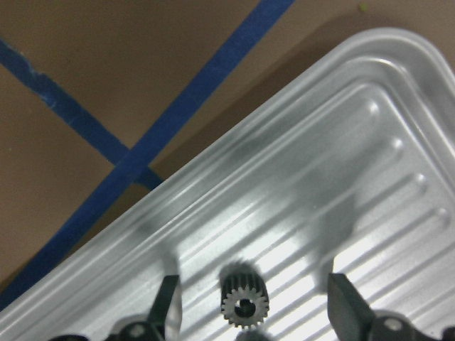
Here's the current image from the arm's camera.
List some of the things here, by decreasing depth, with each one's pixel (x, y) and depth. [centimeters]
silver metal tray: [350, 168], 14.4 cm
small metal gear: [244, 296], 14.3 cm

